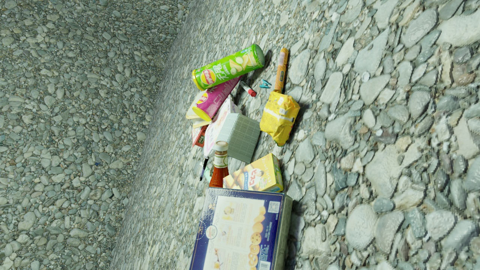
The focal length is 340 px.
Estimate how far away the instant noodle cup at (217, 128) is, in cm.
105.5
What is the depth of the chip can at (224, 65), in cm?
103.0
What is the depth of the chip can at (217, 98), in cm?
111.3
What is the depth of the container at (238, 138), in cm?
90.2
